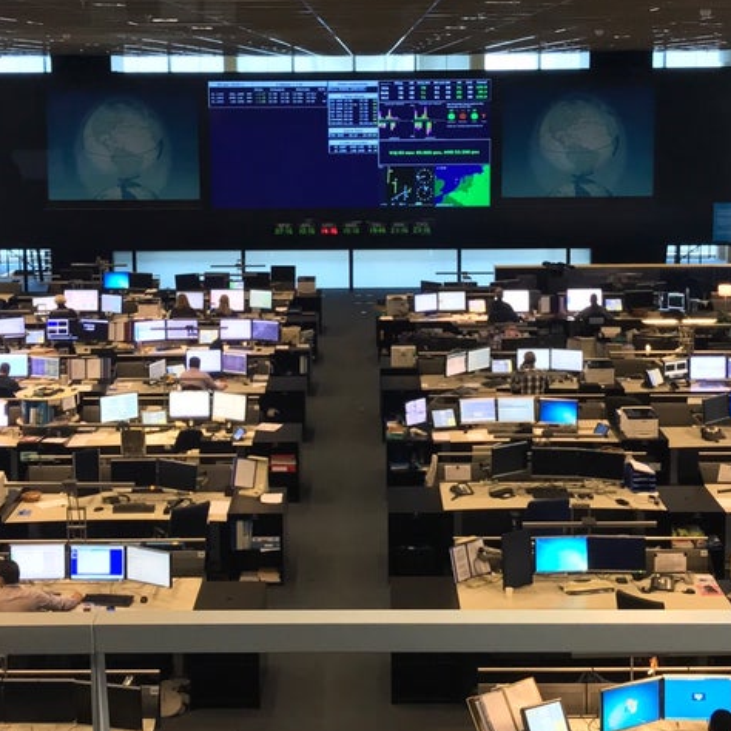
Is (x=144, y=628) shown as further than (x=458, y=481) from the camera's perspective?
No

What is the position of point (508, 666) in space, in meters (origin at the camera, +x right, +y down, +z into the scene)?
(0.78, 1.64, 7.02)

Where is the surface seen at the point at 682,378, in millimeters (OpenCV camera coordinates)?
(3128, 129, 12677)

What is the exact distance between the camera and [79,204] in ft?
69.3

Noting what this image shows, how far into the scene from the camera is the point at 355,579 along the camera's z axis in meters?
9.62

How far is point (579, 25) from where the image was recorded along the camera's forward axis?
12624 mm

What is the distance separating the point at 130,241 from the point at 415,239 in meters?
4.75

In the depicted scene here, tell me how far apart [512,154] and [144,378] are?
32.1 ft

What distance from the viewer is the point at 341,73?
817 inches

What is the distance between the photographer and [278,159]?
68.6 feet

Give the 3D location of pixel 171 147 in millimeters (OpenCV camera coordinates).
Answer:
(-3179, -3584, 20933)

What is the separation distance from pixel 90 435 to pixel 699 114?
44.5ft

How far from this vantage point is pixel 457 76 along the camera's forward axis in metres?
20.6

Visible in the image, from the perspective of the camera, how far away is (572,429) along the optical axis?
11.0 meters

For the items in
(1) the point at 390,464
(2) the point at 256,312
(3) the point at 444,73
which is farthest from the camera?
(3) the point at 444,73

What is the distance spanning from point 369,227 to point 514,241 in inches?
96.3

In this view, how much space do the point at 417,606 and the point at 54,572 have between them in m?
2.17

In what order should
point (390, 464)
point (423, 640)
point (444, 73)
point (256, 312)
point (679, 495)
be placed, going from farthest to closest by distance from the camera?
point (444, 73)
point (256, 312)
point (390, 464)
point (679, 495)
point (423, 640)

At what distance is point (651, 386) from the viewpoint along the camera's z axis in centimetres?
1265

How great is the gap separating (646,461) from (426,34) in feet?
18.6

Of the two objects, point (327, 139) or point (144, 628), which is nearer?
point (144, 628)

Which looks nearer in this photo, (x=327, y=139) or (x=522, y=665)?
(x=522, y=665)

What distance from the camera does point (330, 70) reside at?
2187cm
